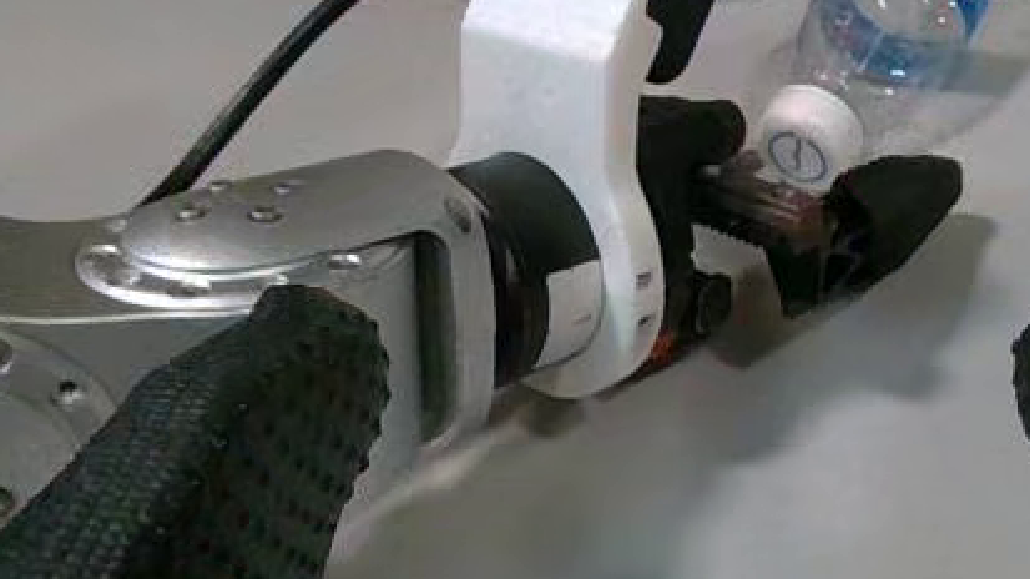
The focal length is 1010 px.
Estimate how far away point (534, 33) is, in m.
0.214
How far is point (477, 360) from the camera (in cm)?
20.0
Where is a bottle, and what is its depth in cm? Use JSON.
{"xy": [894, 18], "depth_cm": 32.5}
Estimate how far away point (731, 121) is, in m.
0.266
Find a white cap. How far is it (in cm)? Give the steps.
Pixel: (811, 133)
Edge pixels: (772, 102), (846, 166)
Span in the image = sqrt((846 - 772)^2 + (166 - 102)^2) = 98 px
Real span: about 2.7 cm
Depth = focal length * real span / span in the image = 1010 * 2.7 / 98 = 27.8 cm
